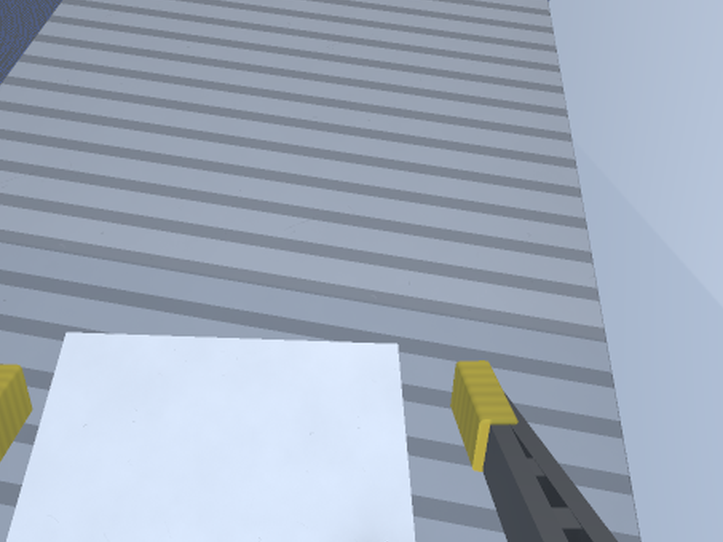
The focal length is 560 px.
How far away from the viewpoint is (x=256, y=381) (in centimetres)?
47.0

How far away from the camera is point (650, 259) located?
76.7 cm

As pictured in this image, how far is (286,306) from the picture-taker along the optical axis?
511 mm

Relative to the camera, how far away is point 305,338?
19.57 inches

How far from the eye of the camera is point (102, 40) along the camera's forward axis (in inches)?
26.46

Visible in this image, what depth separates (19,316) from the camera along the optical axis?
1.536 feet

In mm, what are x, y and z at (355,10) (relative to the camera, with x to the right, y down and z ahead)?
(-10, -369, 768)

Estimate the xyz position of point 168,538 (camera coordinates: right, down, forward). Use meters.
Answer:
(-0.139, 0.189, 0.401)

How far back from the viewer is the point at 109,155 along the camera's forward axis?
1.887 feet

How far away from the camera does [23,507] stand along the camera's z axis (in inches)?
15.57

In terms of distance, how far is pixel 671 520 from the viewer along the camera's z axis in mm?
666
